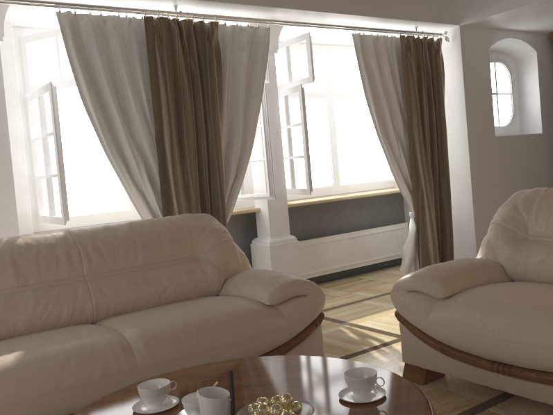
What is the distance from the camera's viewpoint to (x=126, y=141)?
4.04 meters

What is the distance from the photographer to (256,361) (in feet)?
7.91

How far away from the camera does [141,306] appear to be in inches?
128

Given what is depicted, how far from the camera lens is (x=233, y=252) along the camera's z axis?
358 cm

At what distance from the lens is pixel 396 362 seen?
342 centimetres

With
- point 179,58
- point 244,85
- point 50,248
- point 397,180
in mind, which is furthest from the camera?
point 397,180

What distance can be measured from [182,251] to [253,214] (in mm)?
2030

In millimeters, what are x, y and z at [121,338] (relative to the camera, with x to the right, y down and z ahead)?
(-669, 566, 2717)

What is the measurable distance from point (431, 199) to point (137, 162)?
2.70 metres

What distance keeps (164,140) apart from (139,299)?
1.31m

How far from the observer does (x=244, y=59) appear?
454cm

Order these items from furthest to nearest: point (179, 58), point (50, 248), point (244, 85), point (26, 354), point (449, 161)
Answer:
point (449, 161)
point (244, 85)
point (179, 58)
point (50, 248)
point (26, 354)

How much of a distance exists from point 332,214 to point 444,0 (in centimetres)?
224

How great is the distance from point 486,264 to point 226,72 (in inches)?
91.3

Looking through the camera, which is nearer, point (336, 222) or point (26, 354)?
point (26, 354)

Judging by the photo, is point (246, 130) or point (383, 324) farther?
point (246, 130)

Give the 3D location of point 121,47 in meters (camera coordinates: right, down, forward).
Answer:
(-1.01, -1.04, 4.02)

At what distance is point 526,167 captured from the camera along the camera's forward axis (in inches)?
245

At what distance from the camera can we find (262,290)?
10.4ft

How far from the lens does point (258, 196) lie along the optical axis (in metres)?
4.98

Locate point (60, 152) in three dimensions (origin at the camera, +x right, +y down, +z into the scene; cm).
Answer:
(-139, -35, 399)

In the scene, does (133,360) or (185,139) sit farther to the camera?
(185,139)

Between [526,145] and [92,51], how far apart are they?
438 cm
